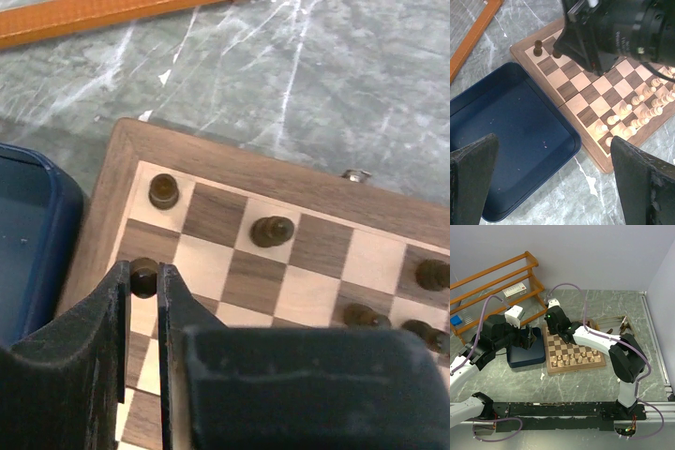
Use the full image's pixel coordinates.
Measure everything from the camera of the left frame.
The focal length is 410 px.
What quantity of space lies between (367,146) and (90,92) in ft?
0.585

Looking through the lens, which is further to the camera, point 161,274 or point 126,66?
point 126,66

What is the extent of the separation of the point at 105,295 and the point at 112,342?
0.019 metres

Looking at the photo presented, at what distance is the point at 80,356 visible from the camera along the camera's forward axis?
6.5 cm

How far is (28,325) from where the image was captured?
0.609 ft

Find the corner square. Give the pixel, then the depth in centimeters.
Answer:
(166, 218), 22.5 centimeters

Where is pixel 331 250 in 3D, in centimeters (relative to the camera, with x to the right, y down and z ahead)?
(5.8, 1.4, 23.7)

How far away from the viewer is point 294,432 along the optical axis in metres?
0.030

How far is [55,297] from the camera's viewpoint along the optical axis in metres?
0.213

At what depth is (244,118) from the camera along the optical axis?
0.261 metres

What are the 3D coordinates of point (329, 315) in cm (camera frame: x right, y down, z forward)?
(5.6, 5.0, 23.4)

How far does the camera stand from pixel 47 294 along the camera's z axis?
199 mm

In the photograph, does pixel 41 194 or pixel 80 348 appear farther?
pixel 41 194

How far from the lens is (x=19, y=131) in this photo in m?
0.241

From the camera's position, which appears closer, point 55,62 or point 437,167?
point 55,62

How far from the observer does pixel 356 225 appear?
24.0 cm

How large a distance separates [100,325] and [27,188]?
183mm

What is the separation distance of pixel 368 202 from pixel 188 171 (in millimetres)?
103
